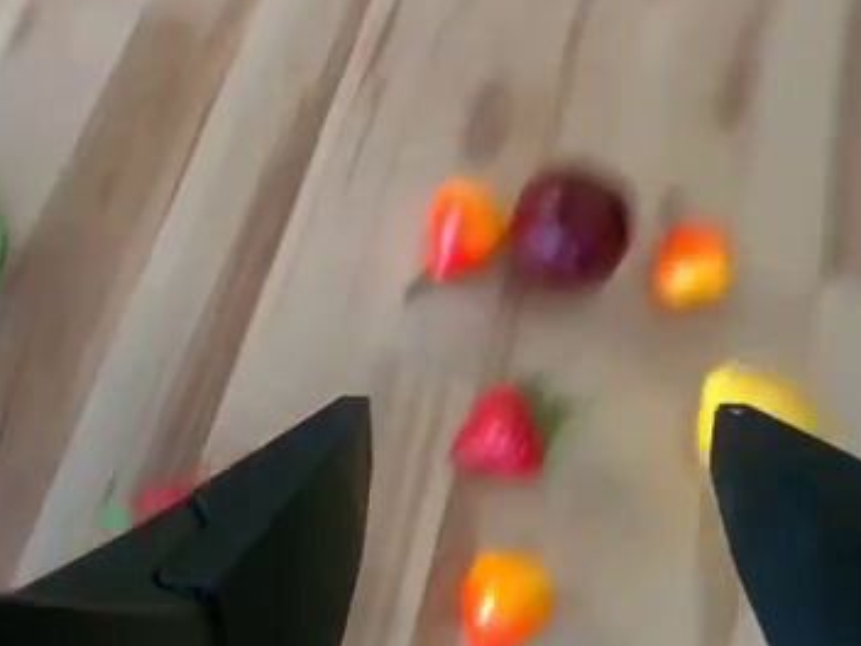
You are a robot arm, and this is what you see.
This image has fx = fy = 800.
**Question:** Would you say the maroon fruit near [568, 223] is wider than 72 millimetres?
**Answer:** Nope.

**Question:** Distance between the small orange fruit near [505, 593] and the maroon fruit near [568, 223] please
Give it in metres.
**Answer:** 0.128 metres.

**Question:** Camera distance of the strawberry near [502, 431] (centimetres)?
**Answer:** 26.9 centimetres.

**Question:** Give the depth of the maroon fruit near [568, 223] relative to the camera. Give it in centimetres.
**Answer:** 28.5 centimetres.

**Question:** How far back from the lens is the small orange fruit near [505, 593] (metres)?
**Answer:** 0.255 metres.

